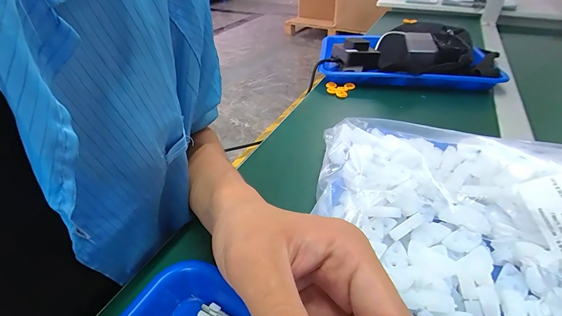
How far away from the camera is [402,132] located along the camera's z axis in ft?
1.072

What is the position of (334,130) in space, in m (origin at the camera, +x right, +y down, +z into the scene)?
(0.070, -0.036, 0.378)

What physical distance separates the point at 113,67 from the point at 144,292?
15.7cm

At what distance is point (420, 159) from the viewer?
11.43 inches

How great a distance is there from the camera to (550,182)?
0.212 metres

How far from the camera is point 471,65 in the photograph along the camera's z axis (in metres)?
0.546

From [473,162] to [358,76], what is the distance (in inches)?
11.58

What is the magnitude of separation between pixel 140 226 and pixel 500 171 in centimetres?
30.6

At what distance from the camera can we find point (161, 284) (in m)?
0.214

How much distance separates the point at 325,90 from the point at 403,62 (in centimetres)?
17.2

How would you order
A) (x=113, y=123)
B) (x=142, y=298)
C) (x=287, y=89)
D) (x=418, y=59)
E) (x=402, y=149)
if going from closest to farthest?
(x=113, y=123) < (x=142, y=298) < (x=402, y=149) < (x=418, y=59) < (x=287, y=89)

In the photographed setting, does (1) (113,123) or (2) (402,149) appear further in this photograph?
(2) (402,149)

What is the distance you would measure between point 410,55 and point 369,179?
365 mm

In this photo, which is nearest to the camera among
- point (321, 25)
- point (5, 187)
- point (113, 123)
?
point (5, 187)

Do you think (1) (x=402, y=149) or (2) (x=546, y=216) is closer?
(2) (x=546, y=216)

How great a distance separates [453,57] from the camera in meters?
0.519

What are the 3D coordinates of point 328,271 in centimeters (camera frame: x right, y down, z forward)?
(2.2, 5.3, 13.3)

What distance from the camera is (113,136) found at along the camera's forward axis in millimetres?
180

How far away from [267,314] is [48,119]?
0.428 ft

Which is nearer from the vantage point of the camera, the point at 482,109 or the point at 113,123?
the point at 113,123

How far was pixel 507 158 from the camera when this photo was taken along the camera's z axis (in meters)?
0.247

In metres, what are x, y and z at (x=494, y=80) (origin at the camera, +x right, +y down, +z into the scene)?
(0.358, -0.131, 0.479)

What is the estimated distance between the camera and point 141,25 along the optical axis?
0.562 feet
